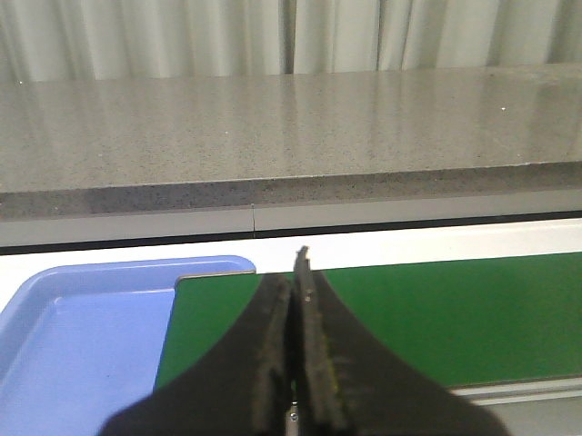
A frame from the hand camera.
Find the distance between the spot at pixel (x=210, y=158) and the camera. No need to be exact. 66 centimeters.
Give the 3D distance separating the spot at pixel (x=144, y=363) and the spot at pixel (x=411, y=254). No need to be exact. 35 centimeters.
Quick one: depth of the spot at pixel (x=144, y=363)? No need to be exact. 43 centimeters.
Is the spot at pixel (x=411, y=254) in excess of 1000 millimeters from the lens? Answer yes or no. No.
